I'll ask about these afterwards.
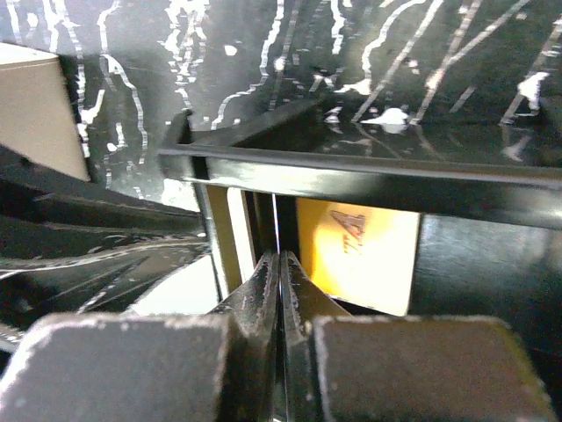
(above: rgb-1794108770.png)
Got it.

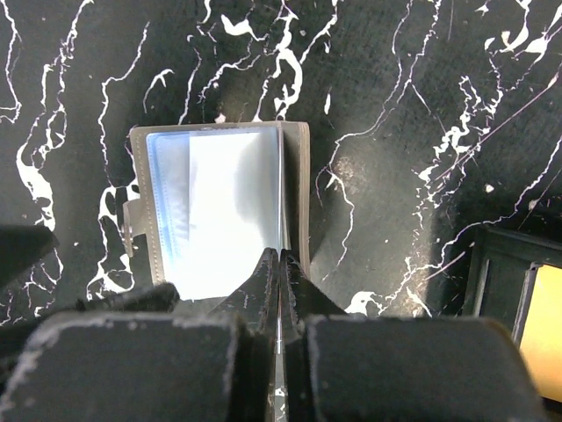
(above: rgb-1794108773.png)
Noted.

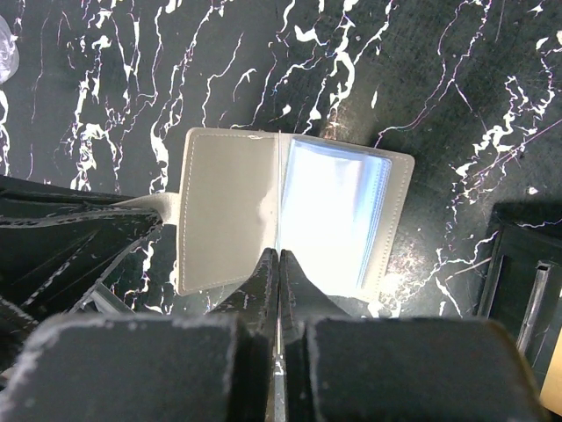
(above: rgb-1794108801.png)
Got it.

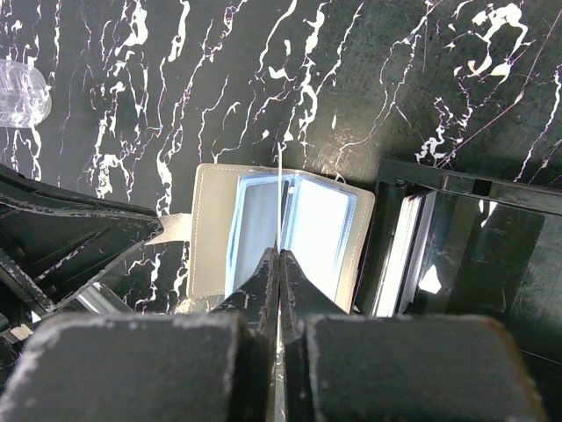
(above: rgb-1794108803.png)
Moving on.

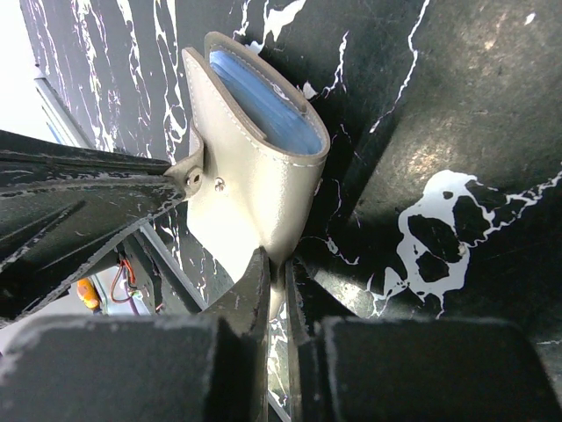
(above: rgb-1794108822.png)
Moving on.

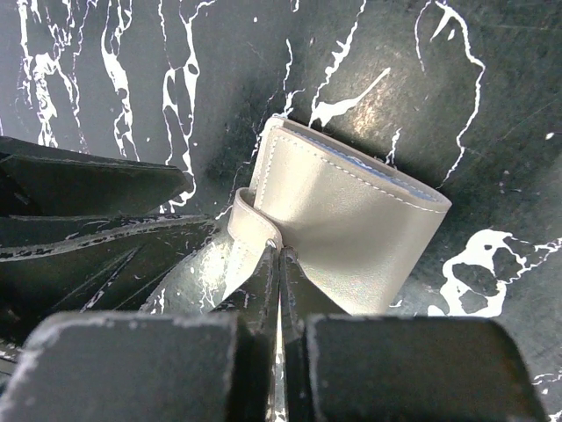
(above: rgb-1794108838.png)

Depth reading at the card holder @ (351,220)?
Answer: The distance between the lens and the card holder @ (351,220) is 12.9 cm.
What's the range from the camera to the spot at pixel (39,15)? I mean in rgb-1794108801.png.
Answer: Measured from the camera, the spot at pixel (39,15) is 31.5 cm away.
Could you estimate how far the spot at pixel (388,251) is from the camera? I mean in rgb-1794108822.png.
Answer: The camera sees the spot at pixel (388,251) at a depth of 11.4 cm.
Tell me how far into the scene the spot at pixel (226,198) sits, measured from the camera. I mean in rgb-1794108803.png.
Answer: The camera sees the spot at pixel (226,198) at a depth of 24.9 cm.
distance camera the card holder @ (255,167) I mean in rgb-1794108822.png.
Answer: From where the picture was taken, the card holder @ (255,167) is about 10.8 cm away.
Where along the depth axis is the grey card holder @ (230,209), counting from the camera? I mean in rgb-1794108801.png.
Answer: Measured from the camera, the grey card holder @ (230,209) is 22.3 cm away.
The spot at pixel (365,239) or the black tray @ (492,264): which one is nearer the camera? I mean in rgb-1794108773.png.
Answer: In the comparison between the spot at pixel (365,239) and the black tray @ (492,264), the closer to the camera is the black tray @ (492,264).
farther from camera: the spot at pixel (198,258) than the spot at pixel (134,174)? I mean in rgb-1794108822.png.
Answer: Yes.
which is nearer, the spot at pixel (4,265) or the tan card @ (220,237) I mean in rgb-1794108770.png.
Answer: Comparing the spot at pixel (4,265) and the tan card @ (220,237), the smaller distance from the camera belongs to the spot at pixel (4,265).
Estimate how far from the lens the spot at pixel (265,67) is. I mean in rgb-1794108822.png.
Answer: As far as I can tell, the spot at pixel (265,67) is 11.8 cm from the camera.
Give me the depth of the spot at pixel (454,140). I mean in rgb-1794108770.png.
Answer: The spot at pixel (454,140) sits 10.7 cm from the camera.
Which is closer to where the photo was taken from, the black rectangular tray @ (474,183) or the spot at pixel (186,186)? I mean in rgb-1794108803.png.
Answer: Between the black rectangular tray @ (474,183) and the spot at pixel (186,186), the one more in the foreground is the black rectangular tray @ (474,183).
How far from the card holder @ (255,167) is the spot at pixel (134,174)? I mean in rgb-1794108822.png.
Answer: The vector from the spot at pixel (134,174) to the card holder @ (255,167) has a length of 4.8 cm.
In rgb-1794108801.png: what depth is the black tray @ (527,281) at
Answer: As far as I can tell, the black tray @ (527,281) is 16.2 cm from the camera.
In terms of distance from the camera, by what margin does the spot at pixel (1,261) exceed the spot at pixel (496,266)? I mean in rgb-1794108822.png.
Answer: Depth-wise, the spot at pixel (1,261) exceeds the spot at pixel (496,266) by 2.2 cm.
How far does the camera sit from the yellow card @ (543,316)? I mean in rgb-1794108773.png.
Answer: Relative to the camera, the yellow card @ (543,316) sits at a depth of 19.3 cm.
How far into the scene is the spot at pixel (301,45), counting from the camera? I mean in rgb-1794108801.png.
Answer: The spot at pixel (301,45) appears at a camera distance of 22.2 cm.
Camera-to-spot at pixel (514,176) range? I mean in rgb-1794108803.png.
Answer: The camera sees the spot at pixel (514,176) at a depth of 21.1 cm.
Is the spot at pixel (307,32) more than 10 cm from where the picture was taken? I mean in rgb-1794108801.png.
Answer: Yes.
